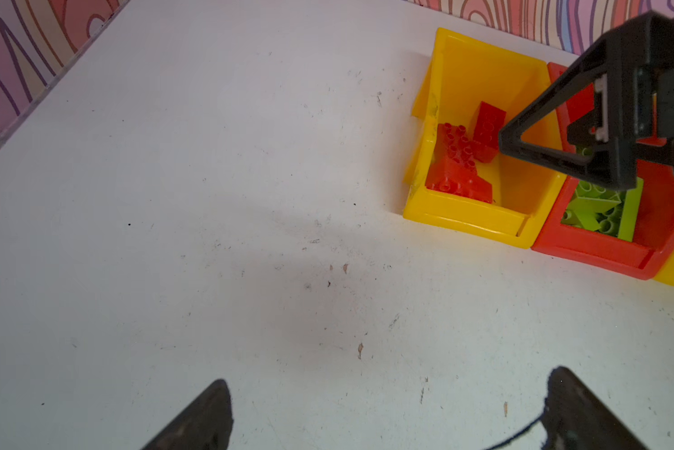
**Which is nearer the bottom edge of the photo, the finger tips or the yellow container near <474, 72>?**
The finger tips.

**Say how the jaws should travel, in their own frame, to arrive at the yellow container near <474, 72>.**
4.8 inches right, 3.1 inches up, 11.6 inches forward.

